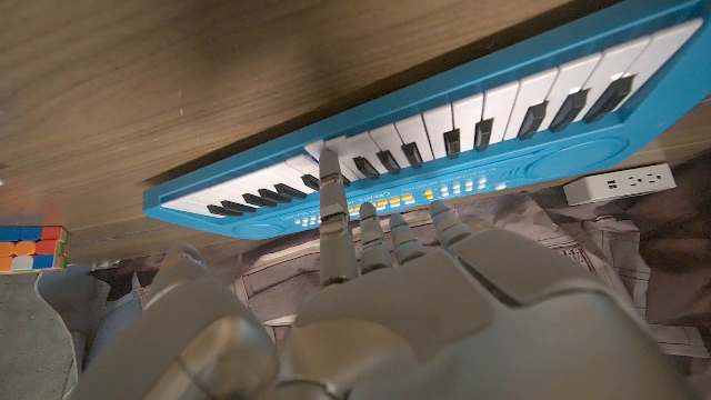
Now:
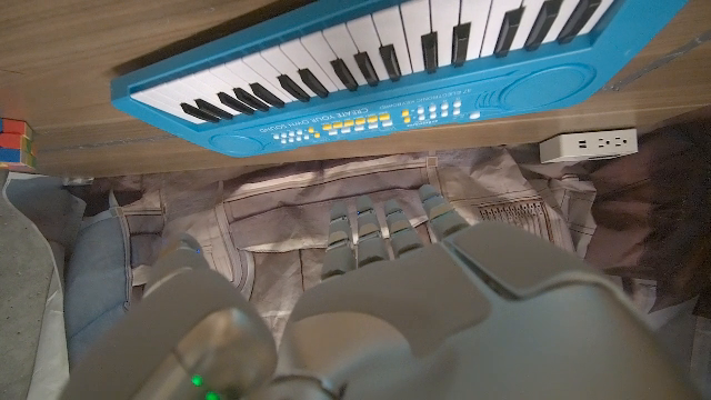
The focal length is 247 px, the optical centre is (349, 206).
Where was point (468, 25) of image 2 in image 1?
[490, 120]
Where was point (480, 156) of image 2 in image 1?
[501, 204]
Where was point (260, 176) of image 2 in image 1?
[279, 245]
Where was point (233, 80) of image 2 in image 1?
[259, 183]
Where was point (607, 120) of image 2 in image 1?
[633, 160]
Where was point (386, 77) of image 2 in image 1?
[407, 165]
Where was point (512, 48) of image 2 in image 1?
[537, 131]
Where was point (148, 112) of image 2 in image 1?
[176, 216]
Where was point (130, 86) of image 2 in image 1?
[161, 196]
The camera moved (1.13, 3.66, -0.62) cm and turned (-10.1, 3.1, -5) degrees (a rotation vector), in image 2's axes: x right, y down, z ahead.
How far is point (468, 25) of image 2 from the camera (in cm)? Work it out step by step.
In image 1: (490, 120)
Lens distortion: small, but non-square pixels can throw off triangulation
Depth ≈ 15.9 cm
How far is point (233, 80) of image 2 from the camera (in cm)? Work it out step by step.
In image 1: (259, 183)
Lens distortion: small, but non-square pixels can throw off triangulation
Depth ≈ 21.2 cm
